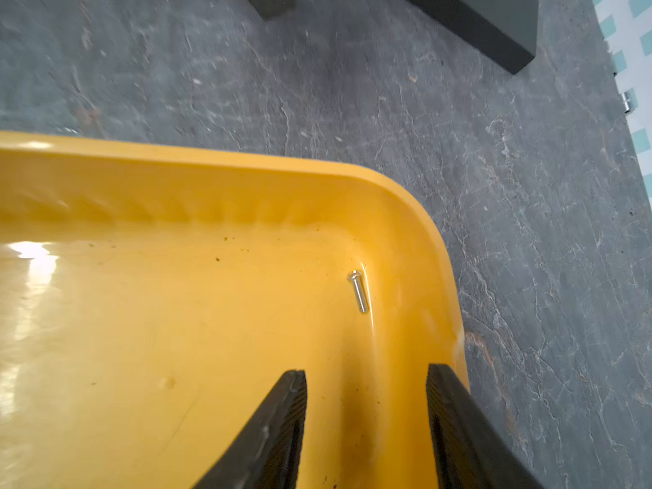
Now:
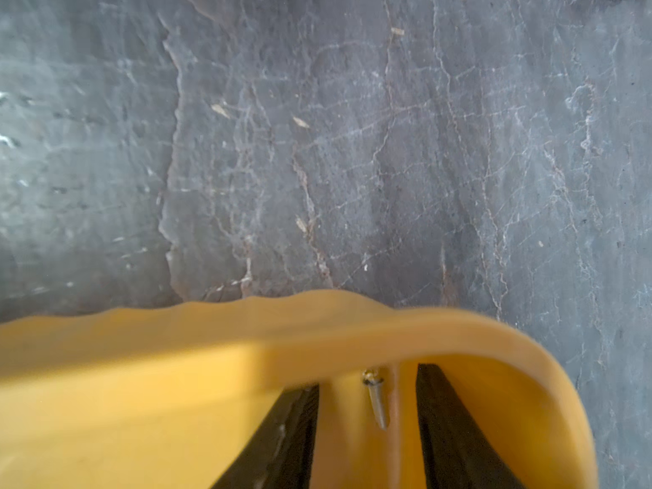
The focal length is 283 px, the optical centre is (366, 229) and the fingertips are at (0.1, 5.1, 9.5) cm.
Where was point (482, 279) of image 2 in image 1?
[449, 225]
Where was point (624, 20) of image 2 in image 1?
[517, 85]
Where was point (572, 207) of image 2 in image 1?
[504, 188]
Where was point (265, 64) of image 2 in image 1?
[322, 114]
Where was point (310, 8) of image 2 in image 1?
[340, 91]
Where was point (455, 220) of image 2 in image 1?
[426, 190]
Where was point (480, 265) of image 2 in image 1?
[446, 217]
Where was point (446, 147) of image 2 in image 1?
[415, 152]
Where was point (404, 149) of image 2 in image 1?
[392, 152]
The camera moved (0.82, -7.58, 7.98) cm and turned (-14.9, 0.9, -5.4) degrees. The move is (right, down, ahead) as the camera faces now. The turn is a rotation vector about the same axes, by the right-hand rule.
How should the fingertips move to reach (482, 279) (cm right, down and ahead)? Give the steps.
Match in image 1: (449, 225)
Lens distortion: small
With the camera's turn undone = (449, 225) rotated by (14.9, -0.9, 5.4) degrees = (451, 158)
Shift in y = 158 − 279 = -121 px
Pixels from centre = 158 − 229 = -71 px
Depth = (focal length × move down − pixels from centre × move ahead) ÷ shift = (283 × (-7.58) − (-71) × 7.98) ÷ (-121) = (-2145.14 − (-566.58)) ÷ (-121) = -1578.56 ÷ (-121) = 13.0 cm
Right of the camera = (x − centre x) × depth ÷ focal length = (482 − 366) × 13.0 ÷ 283 = 5.3 cm
Down from the camera = (y − centre y) × depth ÷ focal length = (279 − 229) × 13.0 ÷ 283 = 2.3 cm
From the fingertips = (right, down, depth) − fingertips = (5.3, 2.3, 13.0) − (0.1, 5.1, 9.5) = (5.2, -2.8, 3.5) cm
Between the fingers? no
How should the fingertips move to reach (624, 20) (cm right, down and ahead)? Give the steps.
Match in image 1: (517, 85)
Lens distortion: small, but non-square pixels can throw off triangulation
Estimated depth ≈ 17.6 cm
Right of the camera ≈ 16.1 cm
Down from the camera ≈ -12.1 cm
From the fingertips = (right, down, depth) − fingertips = (16.1, -12.1, 17.6) − (0.1, 5.1, 9.5) = (16.0, -17.2, 8.1) cm
Between the fingers? no
